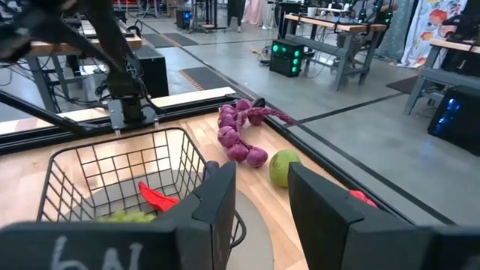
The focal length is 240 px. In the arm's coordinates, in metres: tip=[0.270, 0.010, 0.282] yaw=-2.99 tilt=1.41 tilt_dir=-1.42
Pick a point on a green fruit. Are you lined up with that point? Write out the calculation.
Green fruit: pixel (279, 175)
Spot straight below the gripper: below the picture
Gap right in the picture ≈ 0.070 m
Gap up in the picture ≈ 0.301 m
Picture right, in the arm's axes = (cos(yaw), sin(yaw)) = (cos(-2.99), sin(-2.99)) = (-0.989, -0.151)
Picture up, in the arm's axes = (-sin(yaw), cos(yaw)) = (0.151, -0.989)
Move = gap right × picture right + gap up × picture up = 0.070 × (-0.989, -0.151) + 0.301 × (0.151, -0.989) = (-0.024, -0.308) m
New position = tip + move = (0.270, 0.010) + (-0.024, -0.308) = (0.246, -0.298) m
Distance to move = √((-0.024)² + (-0.308)²) = 0.309 m
Lined up (within 0.02 m)? 0.309 ≥ 0.02, so no
